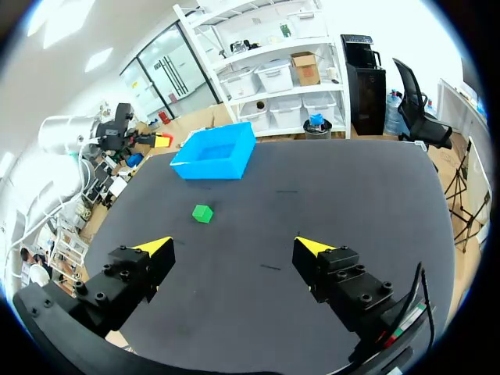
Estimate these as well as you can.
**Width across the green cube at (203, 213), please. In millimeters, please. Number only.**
46

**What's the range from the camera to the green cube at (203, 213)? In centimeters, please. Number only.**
34.8

